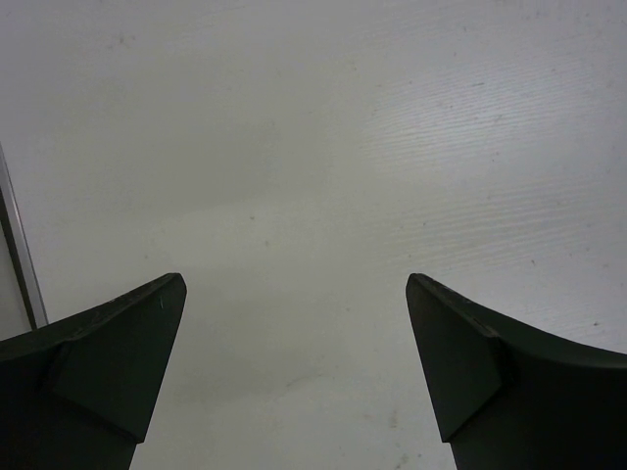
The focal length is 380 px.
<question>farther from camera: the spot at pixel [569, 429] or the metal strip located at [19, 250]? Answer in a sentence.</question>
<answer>Looking at the spot at pixel [569, 429] and the metal strip located at [19, 250], the one further back is the metal strip located at [19, 250].</answer>
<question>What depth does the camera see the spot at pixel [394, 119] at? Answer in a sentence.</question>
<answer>In this image, the depth of the spot at pixel [394, 119] is roughly 30.3 centimetres.</answer>
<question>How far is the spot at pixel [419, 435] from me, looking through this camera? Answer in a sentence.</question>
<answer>In camera coordinates, the spot at pixel [419, 435] has a depth of 32.8 centimetres.</answer>
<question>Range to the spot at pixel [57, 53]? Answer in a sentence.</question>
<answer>The camera sees the spot at pixel [57, 53] at a depth of 31.2 centimetres.</answer>
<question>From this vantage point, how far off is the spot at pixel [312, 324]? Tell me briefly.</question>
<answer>The spot at pixel [312, 324] sits 32.3 centimetres from the camera.</answer>
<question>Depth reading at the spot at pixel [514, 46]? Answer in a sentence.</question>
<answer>The spot at pixel [514, 46] appears at a camera distance of 29.3 centimetres.</answer>
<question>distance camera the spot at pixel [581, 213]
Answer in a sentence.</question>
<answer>The z-distance from the camera to the spot at pixel [581, 213] is 30.3 centimetres.</answer>
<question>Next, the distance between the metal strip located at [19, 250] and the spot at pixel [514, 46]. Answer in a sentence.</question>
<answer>The estimated distance from the spot at pixel [514, 46] to the metal strip located at [19, 250] is 44.5 centimetres.</answer>
